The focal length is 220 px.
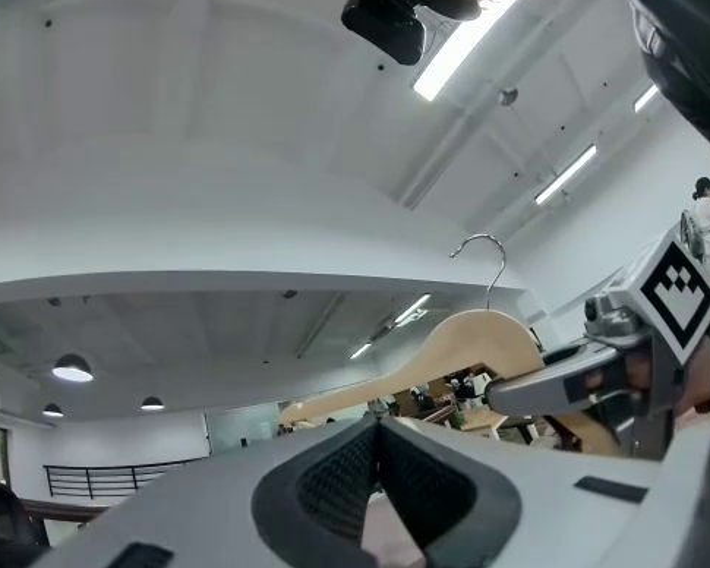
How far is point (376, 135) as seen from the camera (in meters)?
2.287

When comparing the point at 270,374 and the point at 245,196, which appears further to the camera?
the point at 270,374

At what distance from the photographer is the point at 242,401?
4785mm

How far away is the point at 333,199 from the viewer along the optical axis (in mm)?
2199

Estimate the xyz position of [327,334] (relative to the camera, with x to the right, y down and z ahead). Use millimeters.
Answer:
(-713, 1271, 5474)

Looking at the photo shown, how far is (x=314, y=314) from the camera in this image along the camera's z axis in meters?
4.676

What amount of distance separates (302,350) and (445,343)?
602.8 cm

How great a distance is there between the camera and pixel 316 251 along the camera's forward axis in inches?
66.23

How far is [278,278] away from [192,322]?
3493 millimetres

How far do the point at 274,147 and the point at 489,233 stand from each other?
12.589 ft

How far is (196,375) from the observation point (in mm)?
4613

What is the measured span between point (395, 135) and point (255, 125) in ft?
4.929

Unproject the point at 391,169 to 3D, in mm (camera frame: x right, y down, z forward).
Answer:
(446, -1470, 2666)

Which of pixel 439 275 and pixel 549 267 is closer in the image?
pixel 439 275

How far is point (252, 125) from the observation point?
1.889m

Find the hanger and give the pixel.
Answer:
(470, 347)

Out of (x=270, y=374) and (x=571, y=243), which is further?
(x=270, y=374)

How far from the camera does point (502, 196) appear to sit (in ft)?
10.661
